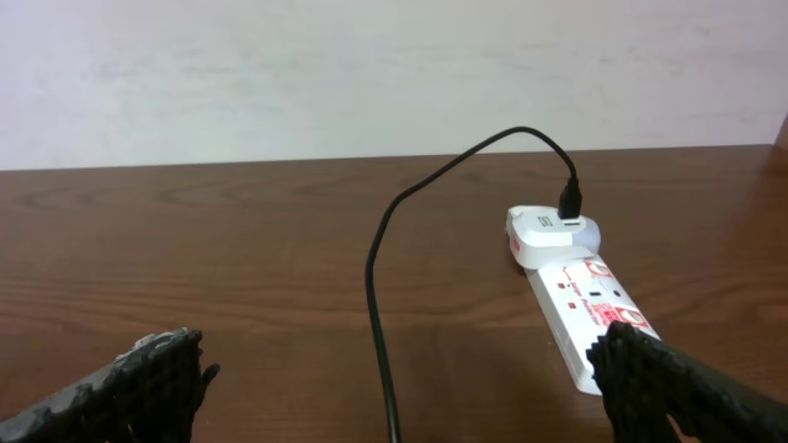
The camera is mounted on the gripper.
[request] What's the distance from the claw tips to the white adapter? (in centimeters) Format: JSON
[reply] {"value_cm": 25.0}
